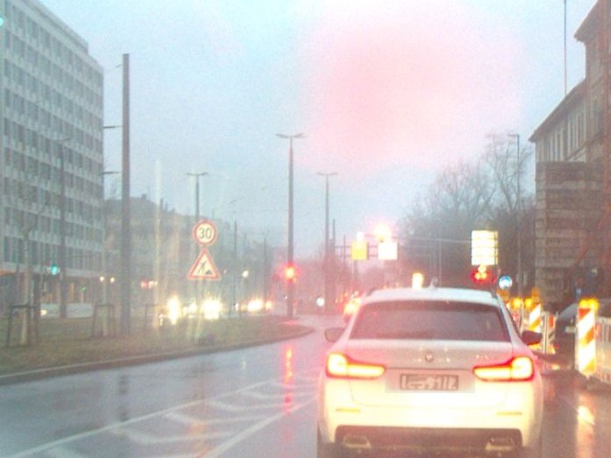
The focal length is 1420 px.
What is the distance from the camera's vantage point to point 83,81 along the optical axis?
111 feet

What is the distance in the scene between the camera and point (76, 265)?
3357cm

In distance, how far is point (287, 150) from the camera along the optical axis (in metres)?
34.0

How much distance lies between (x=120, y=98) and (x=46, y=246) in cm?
374

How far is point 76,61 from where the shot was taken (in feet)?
110

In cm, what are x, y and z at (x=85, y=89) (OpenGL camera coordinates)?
(-512, 309, -3348)

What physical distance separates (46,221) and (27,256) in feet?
10.9

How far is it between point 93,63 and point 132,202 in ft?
10.6

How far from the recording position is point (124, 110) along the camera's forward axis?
110 feet

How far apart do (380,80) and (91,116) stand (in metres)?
23.9

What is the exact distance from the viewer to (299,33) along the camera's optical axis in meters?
33.9

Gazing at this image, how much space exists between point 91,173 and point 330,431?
2412cm

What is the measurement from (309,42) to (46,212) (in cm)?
831

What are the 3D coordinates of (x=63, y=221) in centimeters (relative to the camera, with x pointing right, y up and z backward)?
(-568, 16, -3366)

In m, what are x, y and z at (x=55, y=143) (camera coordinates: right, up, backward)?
(-5.84, 1.90, -33.56)

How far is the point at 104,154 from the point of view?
3361cm

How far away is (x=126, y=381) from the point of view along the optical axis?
110ft

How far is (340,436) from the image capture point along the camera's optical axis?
1034 cm
